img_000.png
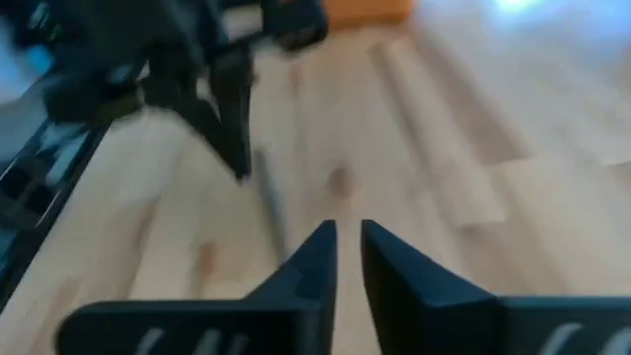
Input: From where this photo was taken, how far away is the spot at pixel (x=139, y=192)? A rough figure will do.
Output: 29 centimetres
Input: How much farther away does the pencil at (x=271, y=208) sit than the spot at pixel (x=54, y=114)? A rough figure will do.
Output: 7 centimetres
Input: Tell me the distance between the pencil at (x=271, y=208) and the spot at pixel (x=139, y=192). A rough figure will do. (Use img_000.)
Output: 13 centimetres
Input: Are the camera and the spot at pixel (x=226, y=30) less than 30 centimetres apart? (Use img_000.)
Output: yes
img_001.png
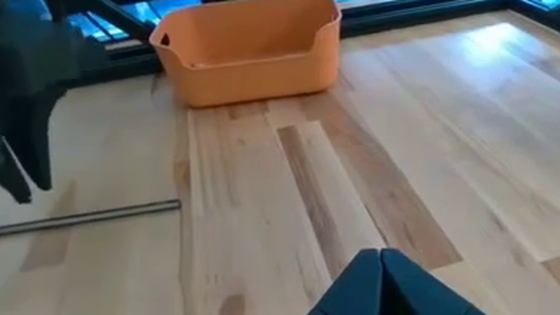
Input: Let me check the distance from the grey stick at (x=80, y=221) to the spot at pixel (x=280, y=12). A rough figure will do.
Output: 36 centimetres
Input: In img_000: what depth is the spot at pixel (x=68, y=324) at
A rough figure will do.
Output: 4 centimetres
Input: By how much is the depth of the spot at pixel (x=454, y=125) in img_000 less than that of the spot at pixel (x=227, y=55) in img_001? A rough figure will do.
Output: 35 centimetres
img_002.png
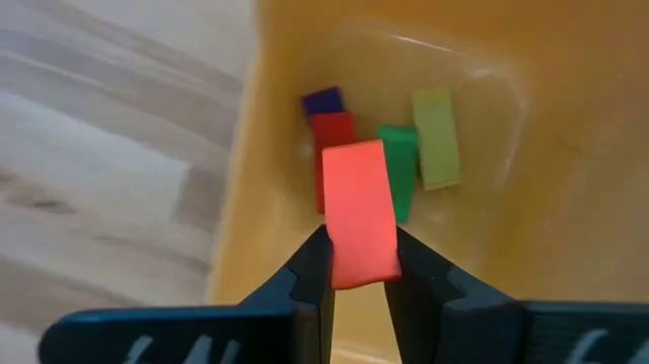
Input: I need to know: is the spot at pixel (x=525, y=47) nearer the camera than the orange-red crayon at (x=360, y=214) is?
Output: no
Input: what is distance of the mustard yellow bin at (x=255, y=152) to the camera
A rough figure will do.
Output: 18 centimetres
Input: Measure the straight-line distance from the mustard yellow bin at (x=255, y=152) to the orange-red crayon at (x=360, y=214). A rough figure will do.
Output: 10 centimetres
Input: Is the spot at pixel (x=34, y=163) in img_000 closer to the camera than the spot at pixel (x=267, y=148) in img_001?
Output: yes
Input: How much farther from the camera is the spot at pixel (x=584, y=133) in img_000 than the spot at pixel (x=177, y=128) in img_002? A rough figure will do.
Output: 8 centimetres
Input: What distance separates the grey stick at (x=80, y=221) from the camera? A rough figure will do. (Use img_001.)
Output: 39 centimetres
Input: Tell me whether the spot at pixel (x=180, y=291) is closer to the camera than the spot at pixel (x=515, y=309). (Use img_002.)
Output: no
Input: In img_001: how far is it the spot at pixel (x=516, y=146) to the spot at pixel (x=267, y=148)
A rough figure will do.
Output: 23 centimetres
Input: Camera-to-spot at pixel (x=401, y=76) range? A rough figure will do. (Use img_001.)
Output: 55 centimetres
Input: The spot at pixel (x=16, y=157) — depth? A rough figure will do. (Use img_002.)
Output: 18 centimetres
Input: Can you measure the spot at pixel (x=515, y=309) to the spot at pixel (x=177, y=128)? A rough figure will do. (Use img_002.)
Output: 18 centimetres
